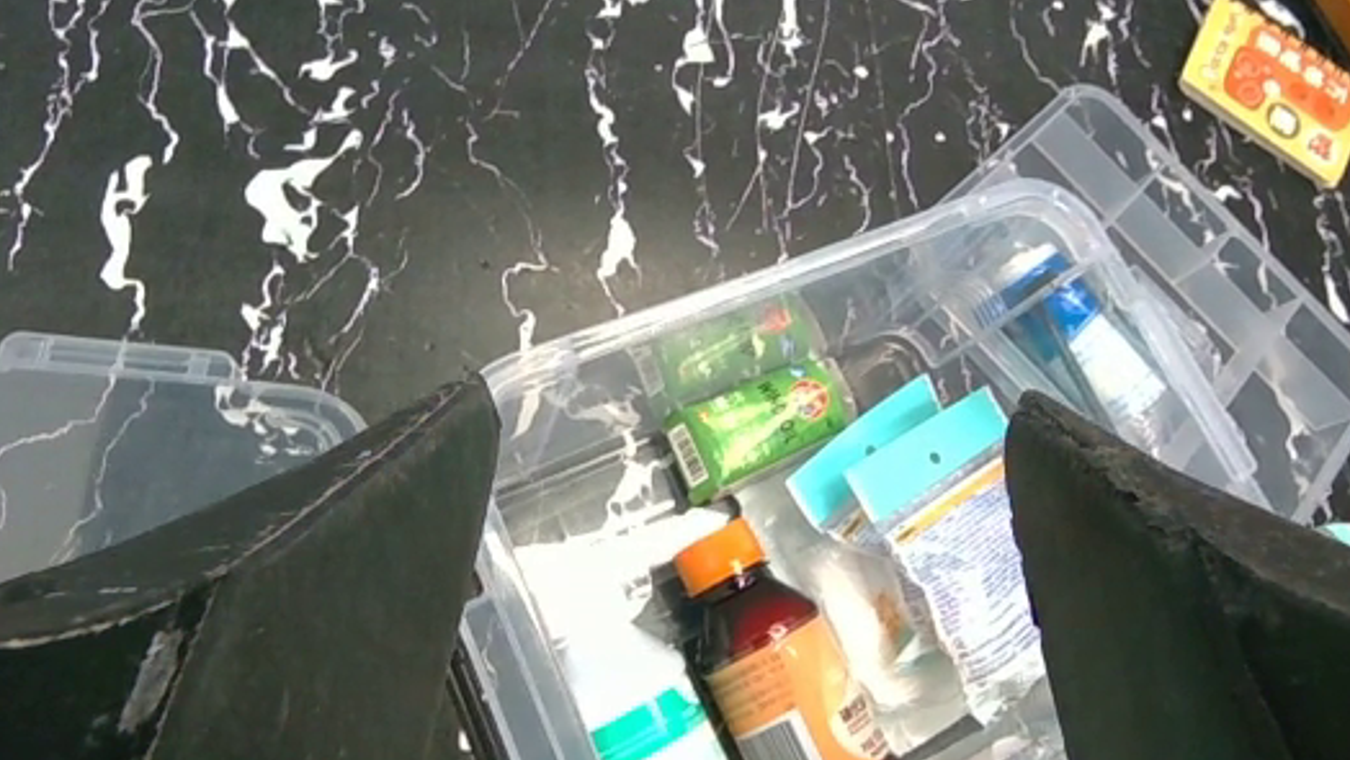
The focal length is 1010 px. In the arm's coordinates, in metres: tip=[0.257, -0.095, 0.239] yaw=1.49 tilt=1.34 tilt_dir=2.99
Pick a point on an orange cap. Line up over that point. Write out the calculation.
Orange cap: pixel (732, 550)
Going straight down, the gripper lands at: (560, 603)
Offset right in the picture ≈ 0.055 m
Offset up in the picture ≈ 0.019 m
Picture right, in the arm's axes = (cos(yaw), sin(yaw)) = (cos(1.49), sin(1.49)) = (0.081, 0.997)
Picture up, in the arm's axes = (-sin(yaw), cos(yaw)) = (-0.997, 0.081)
Move = offset right × picture right + offset up × picture up = 0.055 × (0.081, 0.997) + 0.019 × (-0.997, 0.081) = (-0.014, 0.056) m
New position = tip + move = (0.257, -0.095) + (-0.014, 0.056) = (0.243, -0.039) m
Length of the move = √((-0.014)² + 0.056²) = 0.058 m
Lined up before moving (within 0.02 m)? 0.058 ≥ 0.02, so no
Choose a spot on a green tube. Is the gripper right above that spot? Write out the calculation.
Green tube: pixel (771, 418)
Going straight down, the gripper lands at: (560, 603)
Offset right in the picture ≈ 0.070 m
Offset up in the picture ≈ 0.069 m
Picture right, in the arm's axes = (cos(yaw), sin(yaw)) = (cos(1.49), sin(1.49)) = (0.081, 0.997)
Picture up, in the arm's axes = (-sin(yaw), cos(yaw)) = (-0.997, 0.081)
Move = offset right × picture right + offset up × picture up = 0.070 × (0.081, 0.997) + 0.069 × (-0.997, 0.081) = (-0.063, 0.075) m
New position = tip + move = (0.257, -0.095) + (-0.063, 0.075) = (0.194, -0.020) m
Length of the move = √((-0.063)² + 0.075²) = 0.098 m
Lined up (within 0.02 m)? 0.098 ≥ 0.02, so no
